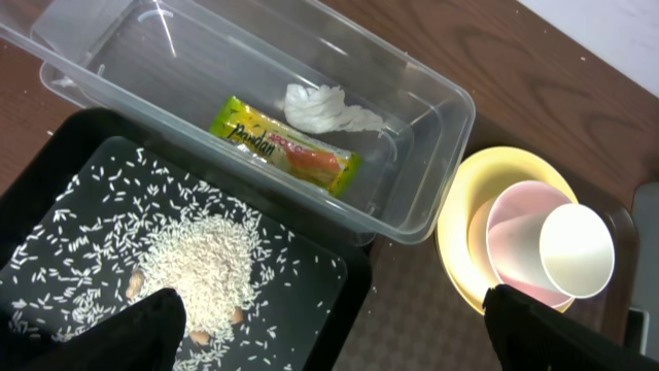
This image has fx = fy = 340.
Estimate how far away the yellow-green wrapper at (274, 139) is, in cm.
30.8
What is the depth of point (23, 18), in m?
0.283
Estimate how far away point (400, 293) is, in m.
0.324
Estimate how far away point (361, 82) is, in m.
0.312
